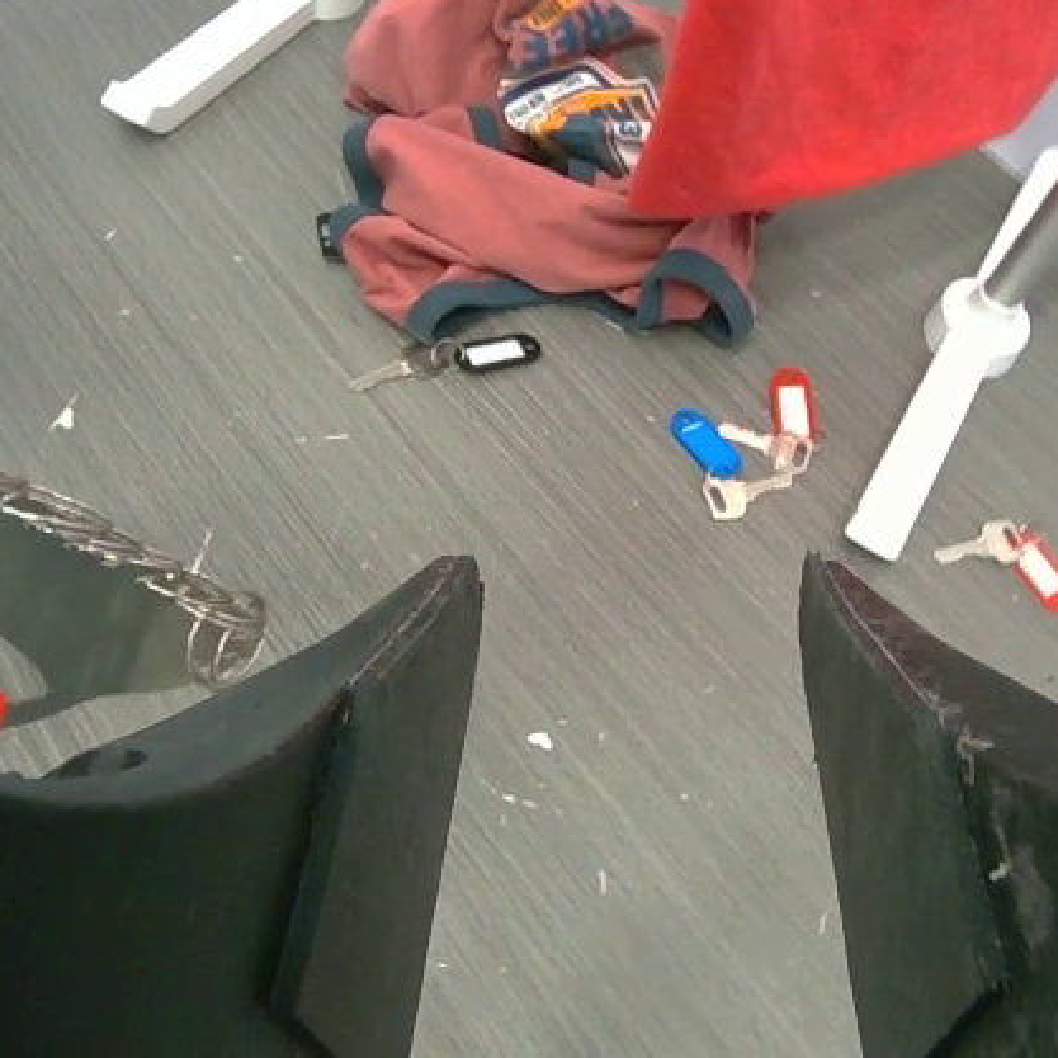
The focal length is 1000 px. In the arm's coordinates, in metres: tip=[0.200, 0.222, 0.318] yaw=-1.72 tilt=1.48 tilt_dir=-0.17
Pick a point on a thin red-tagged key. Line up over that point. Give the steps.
Thin red-tagged key: pixel (792, 386)
Going straight down, the gripper lands at: (504, 931)
Gap right in the picture ≈ 0.137 m
Gap up in the picture ≈ 0.280 m
Picture right, in the arm's axes = (cos(yaw), sin(yaw)) = (cos(-1.72), sin(-1.72)) = (-0.149, -0.989)
Picture up, in the arm's axes = (-sin(yaw), cos(yaw)) = (0.989, -0.149)
Move = gap right · picture right + gap up · picture up = 0.137 · (-0.149, -0.989) + 0.280 · (0.989, -0.149) = (0.257, -0.177) m
Goal = tip + move = (0.200, 0.222) + (0.257, -0.177) = (0.457, 0.045) m
Distance to move = √(0.257² + (-0.177)²) = 0.312 m
Lined up before moving (within 0.02 m)? 0.312 ≥ 0.02, so no
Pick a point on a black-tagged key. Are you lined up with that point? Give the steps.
Black-tagged key: pixel (493, 353)
Going straight down, the gripper lands at: (504, 931)
Gap right in the picture ≈ -0.029 m
Gap up in the picture ≈ 0.282 m
Picture right, in the arm's axes = (cos(yaw), sin(yaw)) = (cos(-1.72), sin(-1.72)) = (-0.149, -0.989)
Picture up, in the arm's axes = (-sin(yaw), cos(yaw)) = (0.989, -0.149)
Move = gap right · picture right + gap up · picture up = -0.029 · (-0.149, -0.989) + 0.282 · (0.989, -0.149) = (0.283, -0.013) m
Goal = tip + move = (0.200, 0.222) + (0.283, -0.013) = (0.483, 0.209) m
Distance to move = √(0.283² + (-0.013)²) = 0.283 m
Lined up (within 0.02 m)? 0.283 ≥ 0.02, so no
